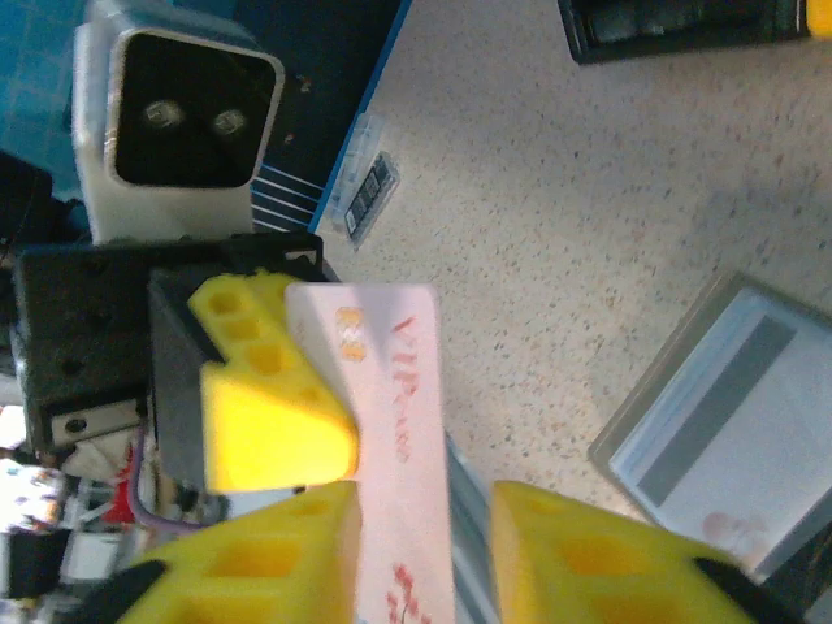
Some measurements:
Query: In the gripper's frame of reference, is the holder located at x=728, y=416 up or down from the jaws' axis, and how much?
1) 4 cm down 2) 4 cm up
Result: 1) 4 cm down
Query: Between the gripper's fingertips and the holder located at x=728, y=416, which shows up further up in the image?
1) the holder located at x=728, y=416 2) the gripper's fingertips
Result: 1) the holder located at x=728, y=416
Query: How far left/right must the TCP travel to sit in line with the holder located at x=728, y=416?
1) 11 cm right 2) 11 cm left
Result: 1) 11 cm right
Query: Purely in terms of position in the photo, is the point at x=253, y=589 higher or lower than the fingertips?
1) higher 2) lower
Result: 2) lower
